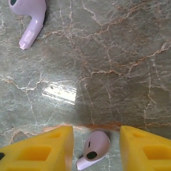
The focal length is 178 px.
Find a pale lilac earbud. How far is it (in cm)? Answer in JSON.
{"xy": [96, 145], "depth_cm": 8.8}
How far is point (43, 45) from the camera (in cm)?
9.6
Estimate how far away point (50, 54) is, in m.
0.096
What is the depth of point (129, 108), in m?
0.093
